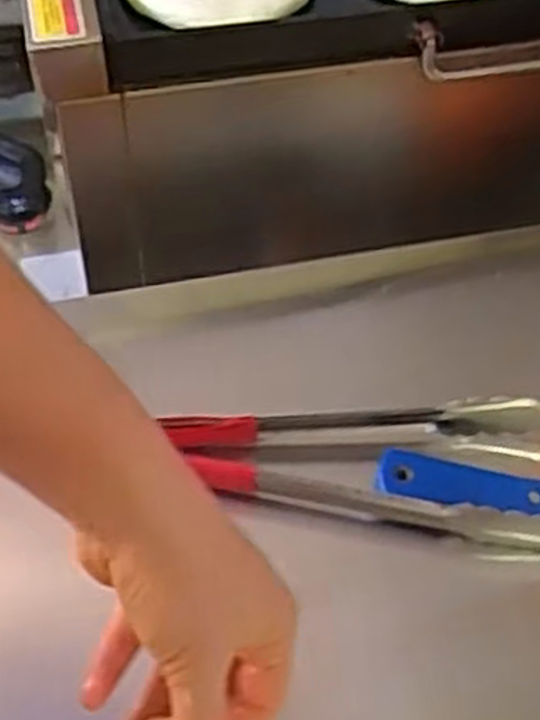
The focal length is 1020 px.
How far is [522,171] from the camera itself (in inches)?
28.21

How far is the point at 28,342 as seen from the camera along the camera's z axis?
34.2 centimetres

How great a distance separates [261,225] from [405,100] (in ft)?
0.425

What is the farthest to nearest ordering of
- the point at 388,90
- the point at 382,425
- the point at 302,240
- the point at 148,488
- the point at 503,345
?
1. the point at 503,345
2. the point at 302,240
3. the point at 388,90
4. the point at 382,425
5. the point at 148,488

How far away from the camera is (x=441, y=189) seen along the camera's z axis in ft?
2.332

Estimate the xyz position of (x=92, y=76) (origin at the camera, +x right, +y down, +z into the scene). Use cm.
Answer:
(-10.4, -16.6, 59.6)

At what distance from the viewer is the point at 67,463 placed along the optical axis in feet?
1.117

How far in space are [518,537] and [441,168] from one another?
0.270 metres

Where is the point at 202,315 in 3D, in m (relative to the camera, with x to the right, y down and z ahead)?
(-0.050, -0.034, 0.758)

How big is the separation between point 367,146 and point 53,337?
38.5 cm

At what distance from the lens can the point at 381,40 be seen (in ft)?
2.066

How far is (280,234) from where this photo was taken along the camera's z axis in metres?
0.717

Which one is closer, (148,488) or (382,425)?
(148,488)

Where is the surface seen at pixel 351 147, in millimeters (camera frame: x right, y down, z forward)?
(54, -141, 676)

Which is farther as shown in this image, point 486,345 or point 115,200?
point 486,345

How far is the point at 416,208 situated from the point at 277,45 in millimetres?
165

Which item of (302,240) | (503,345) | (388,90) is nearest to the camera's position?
(388,90)

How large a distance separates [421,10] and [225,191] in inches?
6.71

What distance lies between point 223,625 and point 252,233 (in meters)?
0.392

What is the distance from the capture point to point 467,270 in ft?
2.595

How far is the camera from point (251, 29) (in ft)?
1.978

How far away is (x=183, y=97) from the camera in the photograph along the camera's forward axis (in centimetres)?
62.5

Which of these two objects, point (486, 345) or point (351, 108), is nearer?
point (351, 108)
